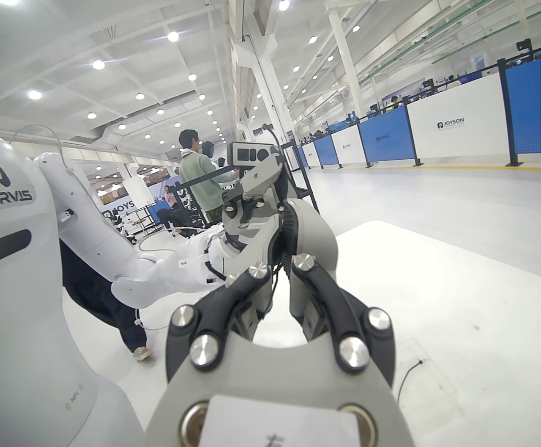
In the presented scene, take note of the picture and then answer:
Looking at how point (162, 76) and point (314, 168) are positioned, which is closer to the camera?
point (162, 76)

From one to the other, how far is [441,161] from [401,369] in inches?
154.17

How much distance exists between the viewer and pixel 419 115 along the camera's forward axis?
9.884ft

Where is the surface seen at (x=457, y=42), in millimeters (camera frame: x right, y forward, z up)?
(3627, 3547, 3375)

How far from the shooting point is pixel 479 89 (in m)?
2.162

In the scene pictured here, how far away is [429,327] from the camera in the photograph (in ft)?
1.144

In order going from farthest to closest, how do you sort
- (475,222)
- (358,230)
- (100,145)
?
(100,145) > (475,222) > (358,230)

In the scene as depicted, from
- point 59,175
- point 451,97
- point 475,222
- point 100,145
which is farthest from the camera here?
point 100,145

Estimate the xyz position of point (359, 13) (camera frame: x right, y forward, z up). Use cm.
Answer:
(183.9, 402.2, 430.1)

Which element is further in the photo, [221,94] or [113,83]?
[221,94]

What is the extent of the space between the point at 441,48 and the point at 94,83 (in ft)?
22.817

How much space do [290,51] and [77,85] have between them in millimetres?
4652

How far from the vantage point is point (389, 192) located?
2883 millimetres

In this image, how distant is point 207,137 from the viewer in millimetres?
6338

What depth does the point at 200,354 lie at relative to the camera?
0.183 feet

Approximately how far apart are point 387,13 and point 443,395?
6.708m

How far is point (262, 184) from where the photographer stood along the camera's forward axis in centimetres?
18.7

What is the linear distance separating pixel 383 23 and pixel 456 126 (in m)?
3.763

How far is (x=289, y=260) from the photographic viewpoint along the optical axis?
0.386ft

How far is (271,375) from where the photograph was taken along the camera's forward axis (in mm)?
54

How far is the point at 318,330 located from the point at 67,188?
53.9 centimetres

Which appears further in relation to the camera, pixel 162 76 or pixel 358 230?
pixel 162 76

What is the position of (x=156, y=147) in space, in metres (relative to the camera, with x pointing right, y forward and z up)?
(-3.600, 6.062, 2.039)
